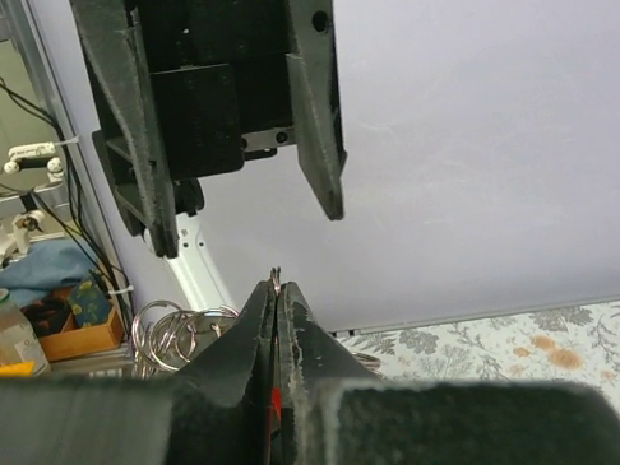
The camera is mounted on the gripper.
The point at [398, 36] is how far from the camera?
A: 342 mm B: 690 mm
B
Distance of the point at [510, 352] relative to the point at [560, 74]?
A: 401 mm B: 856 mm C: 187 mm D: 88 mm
A
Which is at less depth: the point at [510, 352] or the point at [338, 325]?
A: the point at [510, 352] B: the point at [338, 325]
A
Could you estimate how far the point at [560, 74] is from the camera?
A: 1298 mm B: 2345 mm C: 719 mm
C
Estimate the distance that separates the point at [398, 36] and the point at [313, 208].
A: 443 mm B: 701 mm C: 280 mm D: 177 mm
C
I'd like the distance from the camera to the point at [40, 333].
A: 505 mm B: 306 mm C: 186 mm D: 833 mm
D
